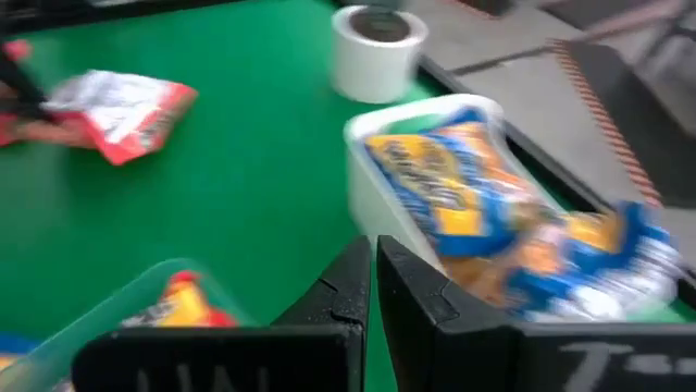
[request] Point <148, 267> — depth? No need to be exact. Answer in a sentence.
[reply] It's about 10 inches away.
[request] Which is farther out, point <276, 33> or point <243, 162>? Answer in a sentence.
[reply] That's point <276, 33>.
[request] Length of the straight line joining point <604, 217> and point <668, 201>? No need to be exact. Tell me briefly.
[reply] ~76 inches
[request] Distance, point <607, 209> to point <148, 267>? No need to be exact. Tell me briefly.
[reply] About 16 inches, straight-line.
